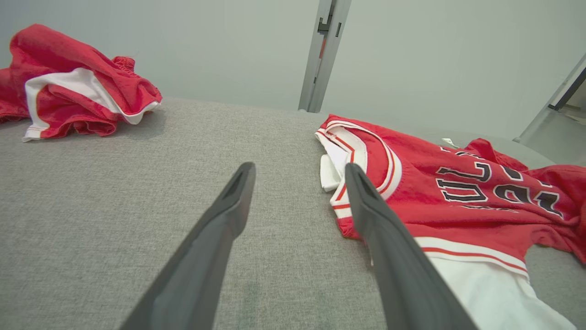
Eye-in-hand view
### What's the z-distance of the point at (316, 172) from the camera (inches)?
It's about 10.2 inches away.

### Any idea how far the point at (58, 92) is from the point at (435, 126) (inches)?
Straight line: 39.7 inches.

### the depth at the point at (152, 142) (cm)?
About 25.3 centimeters.

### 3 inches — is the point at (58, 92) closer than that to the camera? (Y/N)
N

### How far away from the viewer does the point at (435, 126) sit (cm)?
It's 84.5 centimeters away.

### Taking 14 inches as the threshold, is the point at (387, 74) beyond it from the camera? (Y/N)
Y

